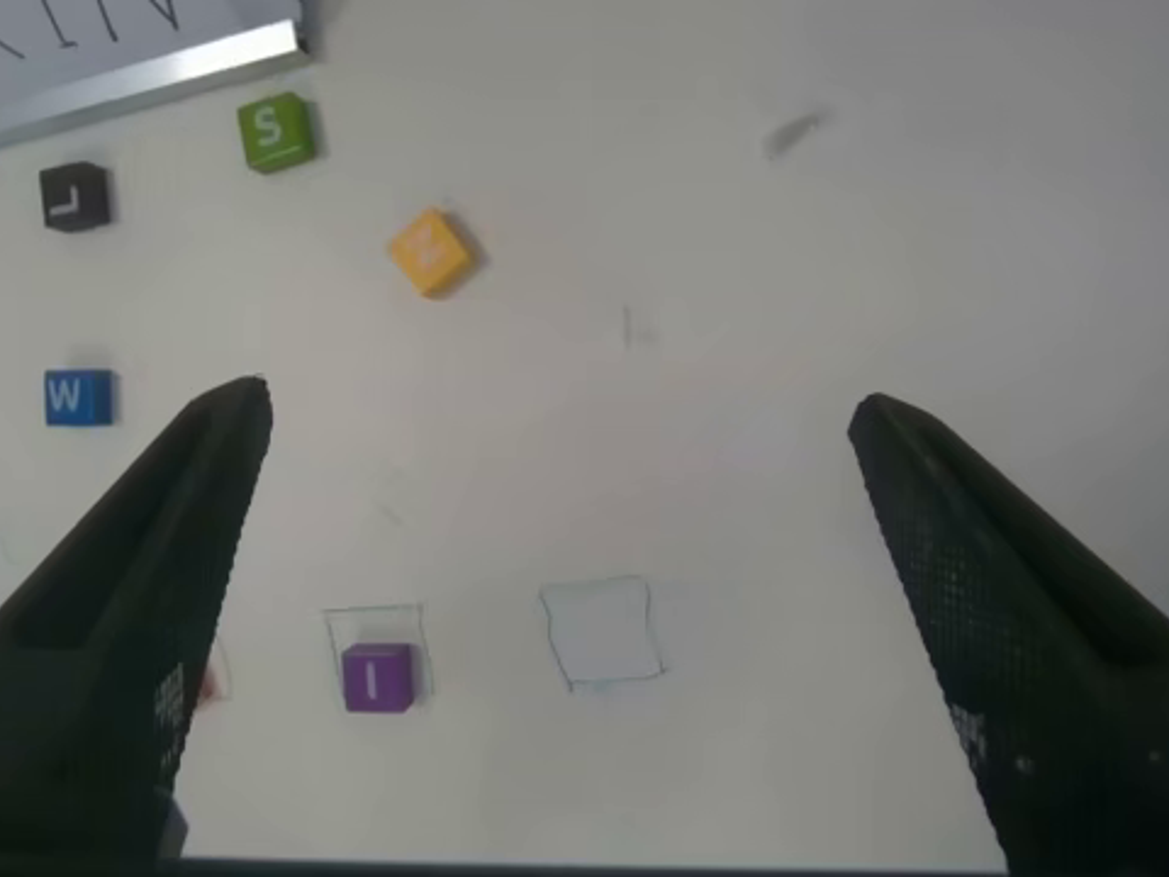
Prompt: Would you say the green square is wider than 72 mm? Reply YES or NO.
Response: NO

